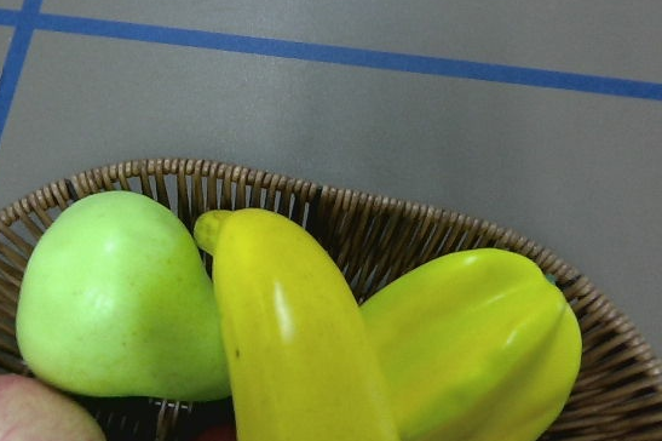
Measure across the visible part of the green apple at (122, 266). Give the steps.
Actual size ≈ 7.0 cm
Edges: (122, 190), (122, 395)
Apparent size = 395 − 190 = 205 px
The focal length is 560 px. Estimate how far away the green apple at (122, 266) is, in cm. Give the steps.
Distance = focal length × actual size ÷ apparent size = 560 × 7.0 ÷ 205 = 19.1 cm
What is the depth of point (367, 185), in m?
0.274
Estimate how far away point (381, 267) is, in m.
0.240
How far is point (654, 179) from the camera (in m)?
0.276
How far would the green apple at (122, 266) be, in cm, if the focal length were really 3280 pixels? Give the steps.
Distance = focal length × actual size ÷ apparent size = 3280 × 7.0 ÷ 205 = 112.0 cm
